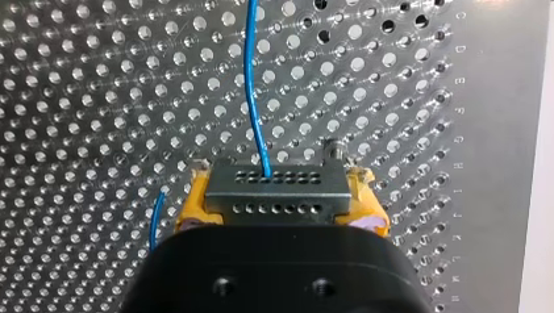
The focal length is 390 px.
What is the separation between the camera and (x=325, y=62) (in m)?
0.272

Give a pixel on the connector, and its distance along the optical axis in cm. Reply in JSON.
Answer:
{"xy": [275, 192], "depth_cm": 11.5}

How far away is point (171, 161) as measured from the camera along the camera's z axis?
311 millimetres

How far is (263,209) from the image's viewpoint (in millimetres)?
117

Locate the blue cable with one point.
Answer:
[250,83]

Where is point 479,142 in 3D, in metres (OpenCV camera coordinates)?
(0.150, -0.010, 0.295)

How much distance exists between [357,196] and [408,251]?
24.6 centimetres

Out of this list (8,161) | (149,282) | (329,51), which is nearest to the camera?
(149,282)

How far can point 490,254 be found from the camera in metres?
0.331

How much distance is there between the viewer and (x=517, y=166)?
0.298m

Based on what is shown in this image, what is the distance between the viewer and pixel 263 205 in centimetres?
11.7

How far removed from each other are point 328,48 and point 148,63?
127 millimetres

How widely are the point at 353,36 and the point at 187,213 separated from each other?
0.632 ft

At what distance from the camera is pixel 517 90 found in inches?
10.87

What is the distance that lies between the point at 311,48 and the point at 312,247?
0.206 metres

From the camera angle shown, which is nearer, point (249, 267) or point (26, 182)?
point (249, 267)

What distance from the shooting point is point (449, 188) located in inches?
12.33

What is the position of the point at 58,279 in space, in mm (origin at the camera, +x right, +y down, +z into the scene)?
(-208, 117, 376)

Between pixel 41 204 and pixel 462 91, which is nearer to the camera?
pixel 462 91
